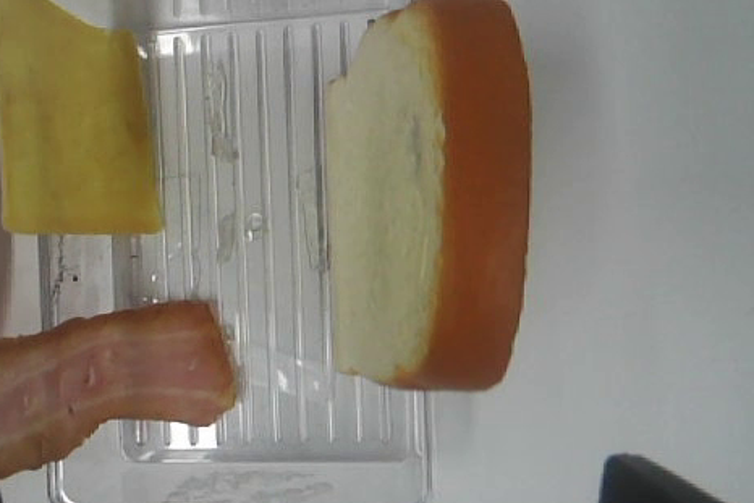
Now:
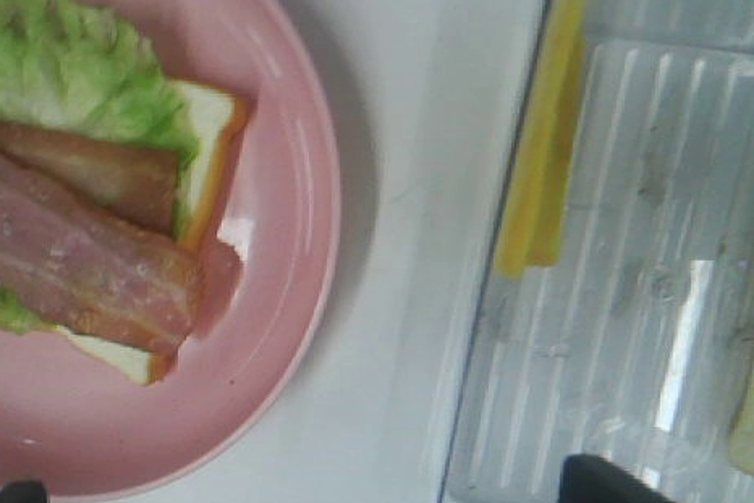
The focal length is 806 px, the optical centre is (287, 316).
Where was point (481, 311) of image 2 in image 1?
[114, 285]
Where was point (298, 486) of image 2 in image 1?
out of view
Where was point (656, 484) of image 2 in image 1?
[293, 403]
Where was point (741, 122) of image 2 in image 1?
[279, 77]
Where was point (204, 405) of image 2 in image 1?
out of view
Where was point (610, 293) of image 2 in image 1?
[214, 245]
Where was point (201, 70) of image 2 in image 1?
out of view
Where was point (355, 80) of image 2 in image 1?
out of view
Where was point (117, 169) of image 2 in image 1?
out of view
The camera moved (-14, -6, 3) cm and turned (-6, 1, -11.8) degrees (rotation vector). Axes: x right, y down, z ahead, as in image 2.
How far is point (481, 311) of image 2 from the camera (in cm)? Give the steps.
Match in image 1: (114, 285)
Lens distortion: small
With the camera's turn undone = (114, 285) rotated by (6, -1, 11.8) degrees = (116, 163)
Shift in x = 116 - 481 = -365 px
Pixels from centre = 116 - 287 = -171 px
Depth = (focal length × move right - pixels from centre × move ahead) / shift = (806 × (-14) - (-171) × 3) / (-365) = (-11284 - (-513)) / (-365) = -10771 / (-365) = 29.5 cm
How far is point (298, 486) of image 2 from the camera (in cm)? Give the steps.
Match in image 1: out of view, so can't triangulate
Depth ≈ 31.4 cm
